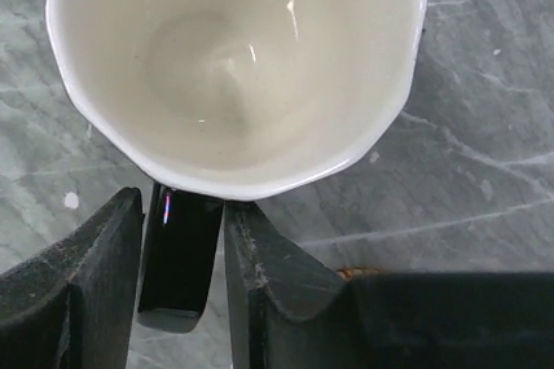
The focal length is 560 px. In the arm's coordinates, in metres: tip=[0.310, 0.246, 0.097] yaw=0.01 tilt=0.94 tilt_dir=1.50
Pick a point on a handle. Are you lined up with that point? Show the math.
Handle: at (184, 212)
Going straight down, the gripper lands at: (182, 204)
Offset right in the image ≈ 0.000 m
Offset up in the image ≈ -0.002 m
Image right, in the arm's axes = (cos(yaw), sin(yaw)) = (cos(0.01), sin(0.01)) = (1.000, 0.010)
Image up, in the arm's axes = (-sin(yaw), cos(yaw)) = (-0.010, 1.000)
Move = offset right * image right + offset up * image up = 0.000 * (1.000, 0.010) + (-0.002) * (-0.010, 1.000) = (0.000, -0.002) m
Goal = tip + move = (0.310, 0.246) + (0.000, -0.002) = (0.310, 0.244) m
Distance to move = sqrt(0.000^2 + (-0.002)^2) = 0.002 m
Lined up (within 0.02 m)? 0.002 < 0.02, so yes
